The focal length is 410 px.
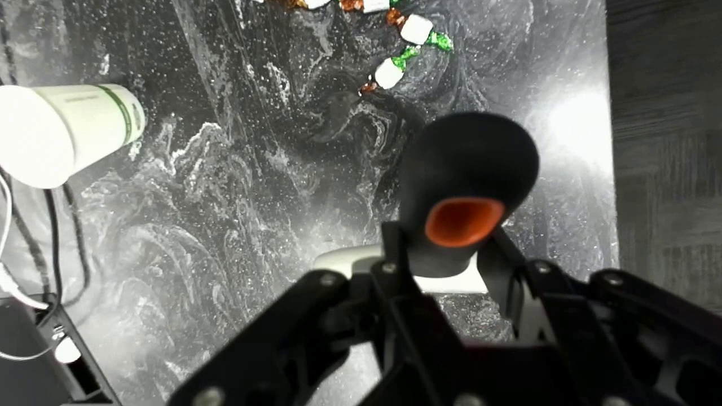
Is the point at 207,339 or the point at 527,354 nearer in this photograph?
the point at 527,354

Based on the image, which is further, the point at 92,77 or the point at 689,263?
the point at 689,263

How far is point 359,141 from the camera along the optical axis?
0.41 metres

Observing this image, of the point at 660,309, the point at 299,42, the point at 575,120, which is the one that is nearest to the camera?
the point at 660,309

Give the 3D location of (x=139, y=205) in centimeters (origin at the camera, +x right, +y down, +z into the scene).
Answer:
(-27.3, 0.2, 50.2)

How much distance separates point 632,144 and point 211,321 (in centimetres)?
125.7

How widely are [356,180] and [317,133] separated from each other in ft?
0.20

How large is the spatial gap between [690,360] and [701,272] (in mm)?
1607

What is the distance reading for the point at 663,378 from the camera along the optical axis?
105 mm

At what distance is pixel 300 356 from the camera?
9.8 cm

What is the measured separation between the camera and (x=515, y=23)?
33.8 centimetres

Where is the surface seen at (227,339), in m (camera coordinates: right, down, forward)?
(-0.184, 0.182, 0.557)

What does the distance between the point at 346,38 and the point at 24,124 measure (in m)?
0.28

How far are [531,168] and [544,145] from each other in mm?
279

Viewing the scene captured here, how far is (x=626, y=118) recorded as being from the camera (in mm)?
1211

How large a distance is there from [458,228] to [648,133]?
1.36m

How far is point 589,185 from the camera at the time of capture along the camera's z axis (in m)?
0.38

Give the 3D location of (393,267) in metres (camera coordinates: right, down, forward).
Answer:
(0.009, 0.019, 0.126)

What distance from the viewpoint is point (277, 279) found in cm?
49.7

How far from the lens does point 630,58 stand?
115.3cm

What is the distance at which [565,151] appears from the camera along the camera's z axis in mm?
369

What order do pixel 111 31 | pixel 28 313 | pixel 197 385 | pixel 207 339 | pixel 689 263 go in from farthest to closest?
pixel 689 263 > pixel 28 313 > pixel 207 339 > pixel 111 31 > pixel 197 385

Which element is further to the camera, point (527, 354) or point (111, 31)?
point (111, 31)
